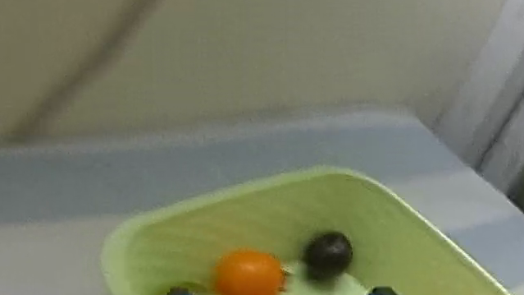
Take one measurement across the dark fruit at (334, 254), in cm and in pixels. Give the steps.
Real span ~ 2.8 cm
Edge pixels: (304, 263), (352, 249)
Span in the image = sqrt((352 - 304)**2 + (263 - 249)**2) = 50 px
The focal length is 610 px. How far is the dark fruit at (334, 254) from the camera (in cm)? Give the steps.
Depth = focal length * real span / span in the image = 610 * 2.8 / 50 = 34.2 cm
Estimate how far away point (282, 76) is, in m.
0.47
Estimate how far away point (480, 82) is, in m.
0.61
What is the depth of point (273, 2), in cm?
41.9
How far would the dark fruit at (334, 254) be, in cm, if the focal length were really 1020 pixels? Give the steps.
Depth = focal length * real span / span in the image = 1020 * 2.8 / 50 = 57.1 cm
